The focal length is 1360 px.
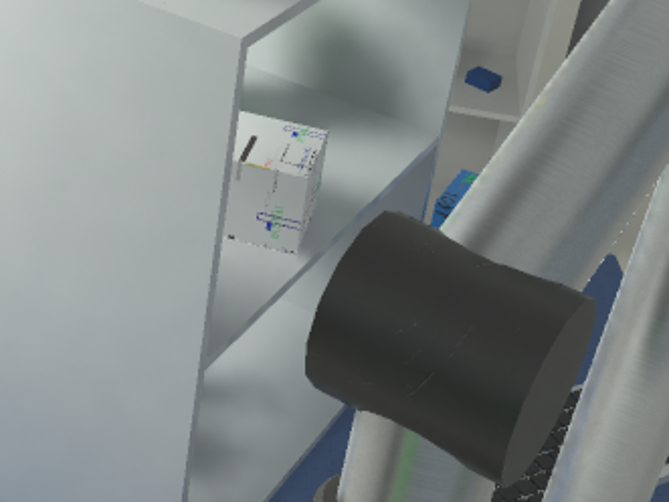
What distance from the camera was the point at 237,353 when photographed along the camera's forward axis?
51.95 inches

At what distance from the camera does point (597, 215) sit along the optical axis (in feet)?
1.616

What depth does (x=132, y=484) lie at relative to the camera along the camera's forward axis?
3.265ft

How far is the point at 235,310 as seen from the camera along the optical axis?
0.968 m

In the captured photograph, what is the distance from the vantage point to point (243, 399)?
1.265 meters

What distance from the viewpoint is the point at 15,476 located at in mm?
1057

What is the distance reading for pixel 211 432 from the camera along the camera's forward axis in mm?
1222

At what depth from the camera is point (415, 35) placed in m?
1.194
